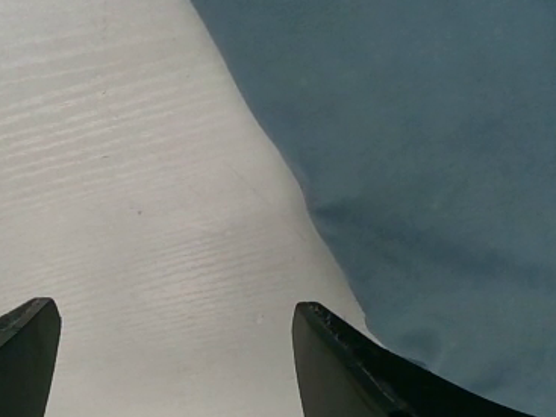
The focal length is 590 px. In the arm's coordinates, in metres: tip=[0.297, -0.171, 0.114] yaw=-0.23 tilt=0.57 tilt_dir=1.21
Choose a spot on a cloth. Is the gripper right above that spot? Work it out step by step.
Cloth: pixel (453, 46)
Going straight down, the gripper lands at: (165, 211)
Error right in the picture ≈ 0.109 m
Error up in the picture ≈ 0.065 m
Picture right, in the arm's axes = (cos(yaw), sin(yaw)) = (cos(-0.23), sin(-0.23)) = (0.974, -0.228)
Picture up, in the arm's axes = (-sin(yaw), cos(yaw)) = (0.228, 0.974)
Move = error right · picture right + error up · picture up = 0.109 · (0.974, -0.228) + 0.065 · (0.228, 0.974) = (0.121, 0.038) m
Target = tip + move = (0.297, -0.171) + (0.121, 0.038) = (0.418, -0.133) m
Distance to move = √(0.121² + 0.038²) = 0.127 m
Lined up (within 0.02 m)? 0.127 ≥ 0.02, so no
